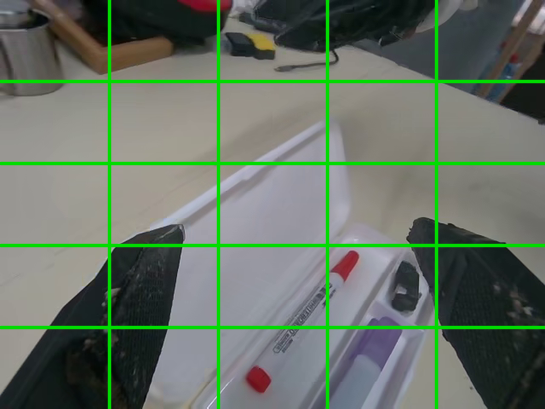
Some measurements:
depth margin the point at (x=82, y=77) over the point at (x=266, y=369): 216 mm
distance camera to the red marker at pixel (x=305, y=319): 230 mm
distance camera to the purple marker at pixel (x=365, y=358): 203 mm
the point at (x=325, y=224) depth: 299 mm
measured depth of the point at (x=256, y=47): 552 mm
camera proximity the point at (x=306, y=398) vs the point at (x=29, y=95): the point at (x=306, y=398)
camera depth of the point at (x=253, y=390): 192 mm
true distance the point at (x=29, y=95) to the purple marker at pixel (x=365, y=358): 432 mm
